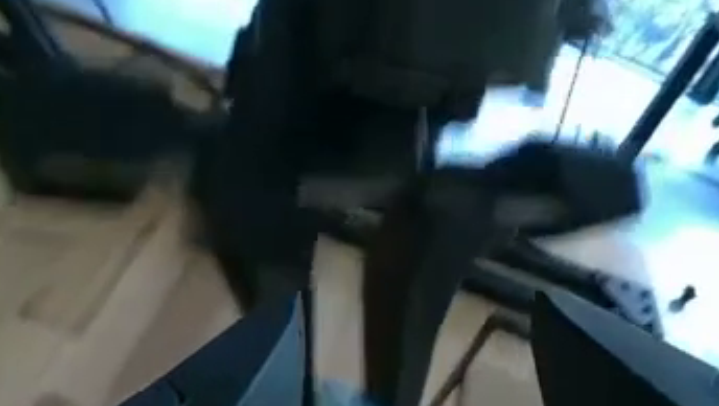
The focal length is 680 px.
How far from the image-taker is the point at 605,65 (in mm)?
3406

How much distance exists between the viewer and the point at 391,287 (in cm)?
20.9

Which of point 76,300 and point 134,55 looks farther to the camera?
point 134,55

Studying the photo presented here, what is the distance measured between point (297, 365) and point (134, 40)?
660 millimetres

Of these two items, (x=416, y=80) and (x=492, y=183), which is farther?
(x=492, y=183)

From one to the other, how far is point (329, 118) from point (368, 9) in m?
0.03

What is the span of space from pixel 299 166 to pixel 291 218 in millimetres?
18

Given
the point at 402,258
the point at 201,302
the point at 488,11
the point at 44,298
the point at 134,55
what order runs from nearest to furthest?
the point at 488,11, the point at 402,258, the point at 44,298, the point at 201,302, the point at 134,55

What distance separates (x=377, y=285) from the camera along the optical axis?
21.7 centimetres

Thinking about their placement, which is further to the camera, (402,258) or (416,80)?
(402,258)

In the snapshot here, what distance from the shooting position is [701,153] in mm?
3116

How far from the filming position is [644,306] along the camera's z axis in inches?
23.89

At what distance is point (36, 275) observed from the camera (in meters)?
0.44

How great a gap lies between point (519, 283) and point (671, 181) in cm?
252.9

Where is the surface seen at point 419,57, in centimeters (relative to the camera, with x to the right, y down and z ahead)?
(1.6, -4.0, 18.4)

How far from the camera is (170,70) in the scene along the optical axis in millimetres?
669

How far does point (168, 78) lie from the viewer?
65.9 cm

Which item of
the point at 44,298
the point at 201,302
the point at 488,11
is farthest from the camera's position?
the point at 201,302

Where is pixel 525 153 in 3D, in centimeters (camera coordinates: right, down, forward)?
(5.4, -1.6, 21.9)

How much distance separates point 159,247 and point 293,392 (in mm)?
427

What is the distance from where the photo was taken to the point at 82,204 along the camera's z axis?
0.50 m

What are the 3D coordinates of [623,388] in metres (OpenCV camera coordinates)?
(0.030, 0.021, 0.076)
